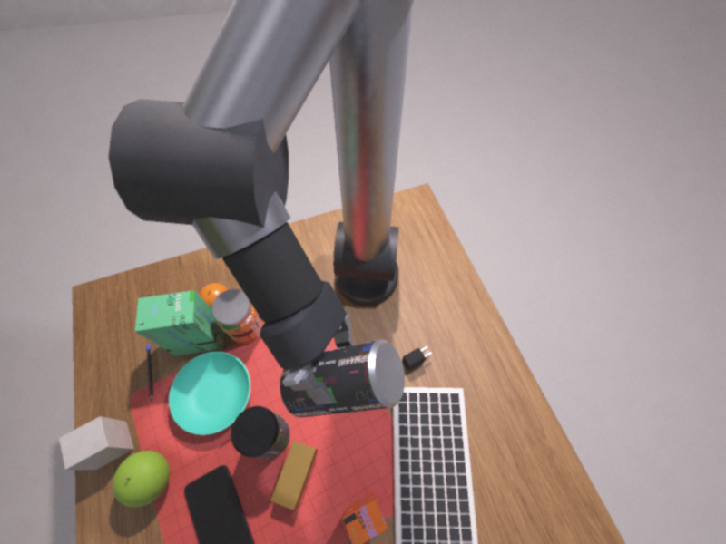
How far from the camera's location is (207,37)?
7.674 ft

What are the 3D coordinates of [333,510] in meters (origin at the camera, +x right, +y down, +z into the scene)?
(-0.049, 0.395, 0.642)

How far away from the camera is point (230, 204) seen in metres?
0.302

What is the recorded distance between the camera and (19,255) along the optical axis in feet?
5.449

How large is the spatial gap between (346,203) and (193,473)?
53.2 centimetres

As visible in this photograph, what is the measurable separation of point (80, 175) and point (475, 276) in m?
1.958

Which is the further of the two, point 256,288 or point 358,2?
point 256,288

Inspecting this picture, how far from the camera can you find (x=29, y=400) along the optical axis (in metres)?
1.389

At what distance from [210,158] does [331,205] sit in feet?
4.921

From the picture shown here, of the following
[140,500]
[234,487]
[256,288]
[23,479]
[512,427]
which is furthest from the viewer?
[23,479]

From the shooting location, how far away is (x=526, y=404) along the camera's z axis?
2.349 feet

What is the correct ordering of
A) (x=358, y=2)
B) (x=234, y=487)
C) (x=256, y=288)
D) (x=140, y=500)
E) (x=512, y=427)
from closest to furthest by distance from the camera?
(x=358, y=2) → (x=256, y=288) → (x=140, y=500) → (x=234, y=487) → (x=512, y=427)

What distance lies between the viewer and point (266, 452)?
0.589 metres

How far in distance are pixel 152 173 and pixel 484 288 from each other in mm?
683

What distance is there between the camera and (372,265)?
0.689 m

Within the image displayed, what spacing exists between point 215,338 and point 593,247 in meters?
1.594

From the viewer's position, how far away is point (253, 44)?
27.3 centimetres

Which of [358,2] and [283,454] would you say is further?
[283,454]

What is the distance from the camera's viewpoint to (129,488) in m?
0.594

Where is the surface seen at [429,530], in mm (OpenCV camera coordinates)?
(106, 411, 615)

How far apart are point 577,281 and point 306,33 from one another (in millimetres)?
1620

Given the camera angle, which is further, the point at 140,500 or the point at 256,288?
the point at 140,500

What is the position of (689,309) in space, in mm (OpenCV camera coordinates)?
(1291, 149, 1532)
